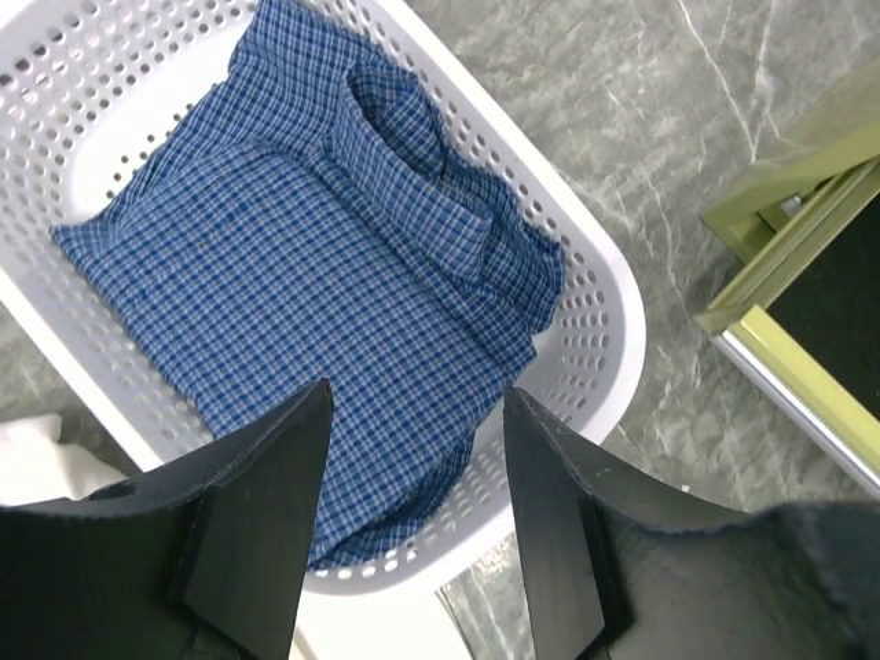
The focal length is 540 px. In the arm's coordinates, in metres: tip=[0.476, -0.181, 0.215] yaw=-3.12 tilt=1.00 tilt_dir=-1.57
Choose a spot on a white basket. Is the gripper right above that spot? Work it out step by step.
White basket: pixel (605, 303)
Where the gripper would land: (419, 397)
Gap right in the image ≈ 0.094 m
Gap up in the image ≈ 0.050 m
Image right, in the arm's axes = (cos(yaw), sin(yaw)) = (cos(-3.12), sin(-3.12)) = (-1.000, -0.022)
Image up, in the arm's axes = (-sin(yaw), cos(yaw)) = (0.022, -1.000)
Move = gap right · image right + gap up · image up = 0.094 · (-1.000, -0.022) + 0.050 · (0.022, -1.000) = (-0.093, -0.052) m
Target = tip + move = (0.476, -0.181) + (-0.093, -0.052) = (0.383, -0.233) m
Length of the move = √((-0.093)² + (-0.052)²) = 0.107 m
Lined up (within 0.02 m)? 0.107 ≥ 0.02, so no
